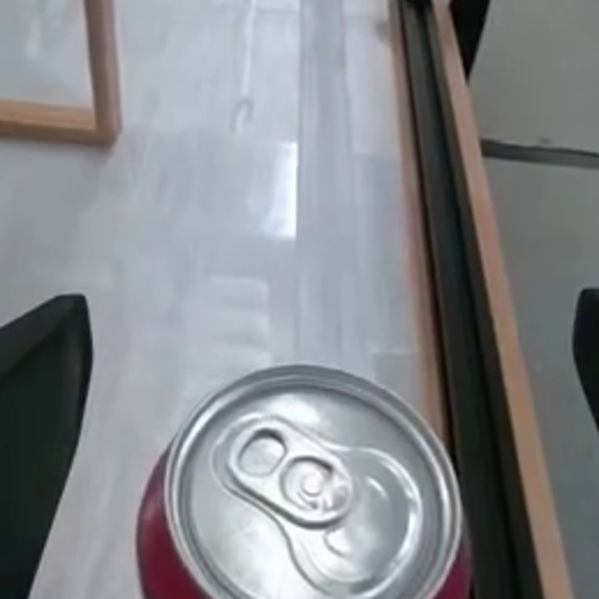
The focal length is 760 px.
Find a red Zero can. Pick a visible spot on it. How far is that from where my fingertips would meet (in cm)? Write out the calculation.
Where the fingertips would meet: at (330, 341), depth ~ 10.9 cm
Red Zero can: at (301, 521), depth ~ 14.0 cm
Forward = object depth - fingertip depth = 14.0 - 10.9 = 3.1 cm
Right of the fingertips ~ -0.2 cm
Down from the fingertips ~ 3.9 cm
Total distance = sqrt(forward**2 + right**2 + down**2) = sqrt(3.1**2 + (-0.2)**2 + 3.9**2) = 5.0 cm
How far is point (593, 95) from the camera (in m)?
2.012
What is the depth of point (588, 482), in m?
1.145
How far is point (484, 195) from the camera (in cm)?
41.4
